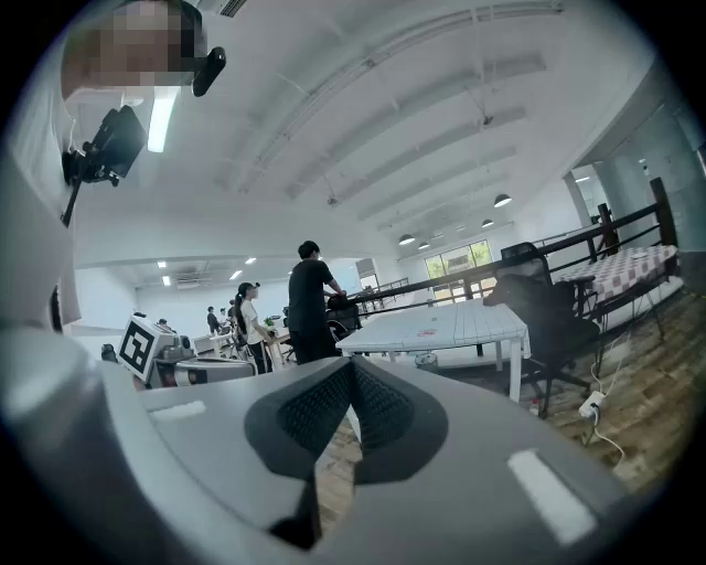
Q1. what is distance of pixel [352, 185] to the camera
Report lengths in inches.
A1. 163.3 inches.

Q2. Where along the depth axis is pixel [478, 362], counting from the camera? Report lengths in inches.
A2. 53.1 inches.

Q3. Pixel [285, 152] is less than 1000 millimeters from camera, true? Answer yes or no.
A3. No.

